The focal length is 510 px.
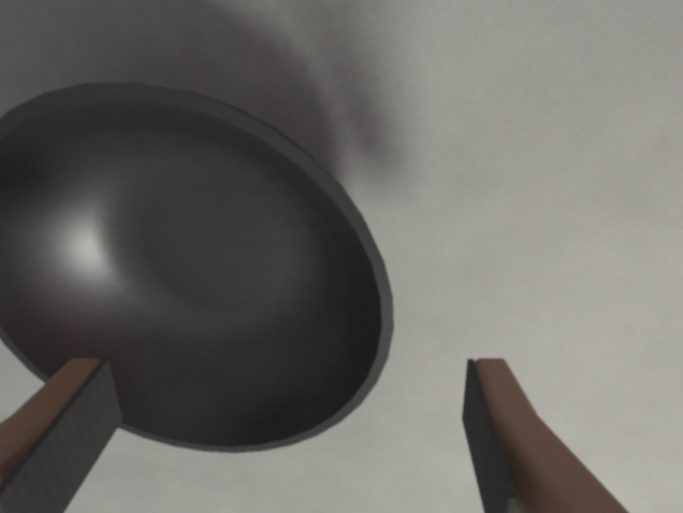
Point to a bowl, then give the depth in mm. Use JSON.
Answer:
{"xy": [175, 264], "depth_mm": 162}

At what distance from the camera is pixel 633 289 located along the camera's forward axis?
0.15 m

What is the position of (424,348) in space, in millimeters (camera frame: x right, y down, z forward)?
(28, 31, 170)

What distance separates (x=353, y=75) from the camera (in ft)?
0.42

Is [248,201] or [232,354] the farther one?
[232,354]

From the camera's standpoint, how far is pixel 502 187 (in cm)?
13.7

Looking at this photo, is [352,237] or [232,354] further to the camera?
[232,354]

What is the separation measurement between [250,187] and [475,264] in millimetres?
68

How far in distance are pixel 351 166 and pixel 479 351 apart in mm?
75

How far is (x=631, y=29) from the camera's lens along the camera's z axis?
113mm

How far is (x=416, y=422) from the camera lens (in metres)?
0.19

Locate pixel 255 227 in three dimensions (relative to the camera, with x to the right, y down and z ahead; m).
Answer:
(-0.025, -0.008, 0.151)

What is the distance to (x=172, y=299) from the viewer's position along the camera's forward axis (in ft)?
0.56

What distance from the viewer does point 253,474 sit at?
219mm

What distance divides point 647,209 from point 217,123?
0.11 meters

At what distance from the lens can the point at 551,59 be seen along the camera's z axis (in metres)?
0.12
